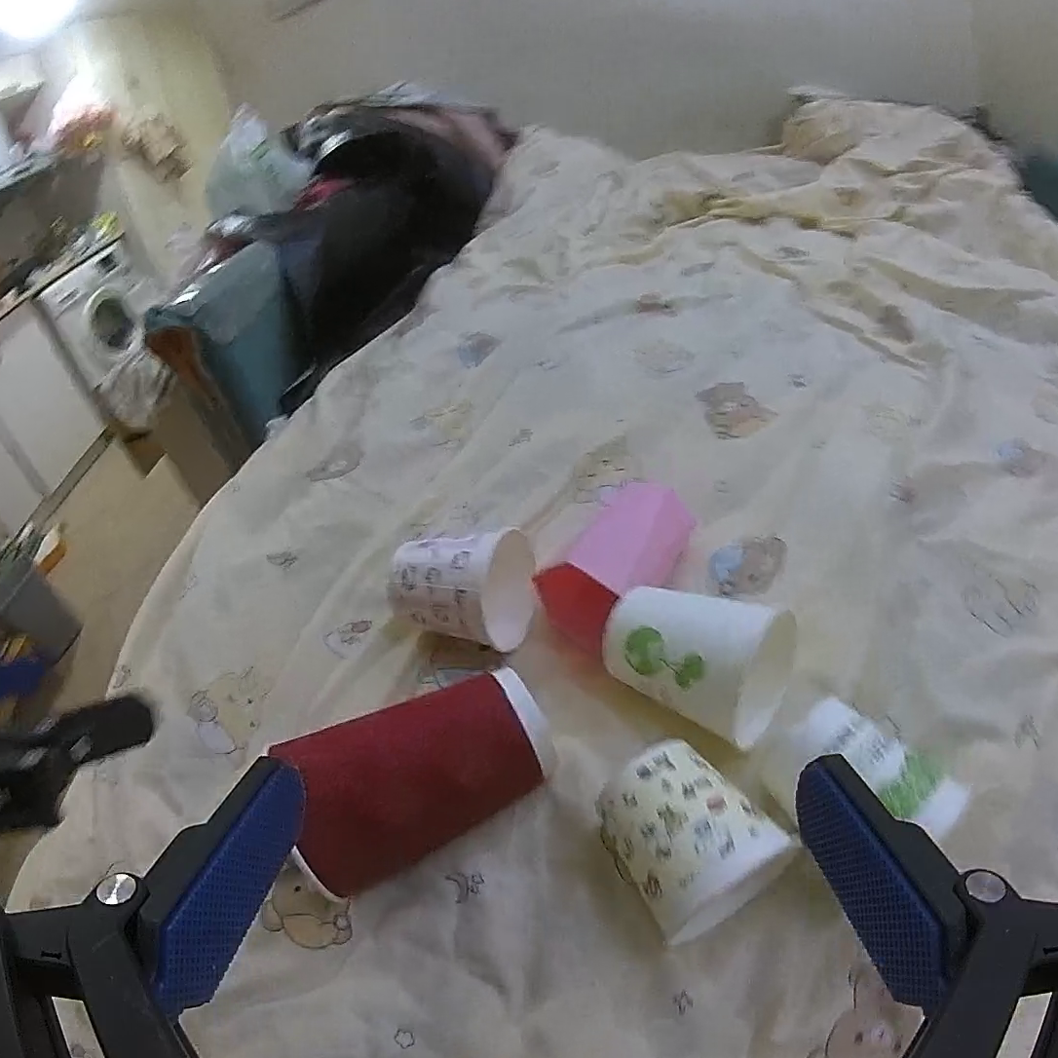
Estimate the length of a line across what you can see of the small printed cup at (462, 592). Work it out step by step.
Real size ~ 5.7 cm
Endpoints: (462, 537), (462, 638)
Apparent size = 638 - 537 = 101 px
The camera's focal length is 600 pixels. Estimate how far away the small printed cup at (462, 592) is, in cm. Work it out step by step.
Distance = focal length * real size / apparent size = 600 * 5.7 / 101 = 33.9 cm
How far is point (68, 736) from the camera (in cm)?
12.2
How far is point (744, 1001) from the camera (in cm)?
20.8
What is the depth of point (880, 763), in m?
0.213
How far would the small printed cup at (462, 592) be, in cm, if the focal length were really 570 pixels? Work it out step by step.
Distance = focal length * real size / apparent size = 570 * 5.7 / 101 = 32.2 cm
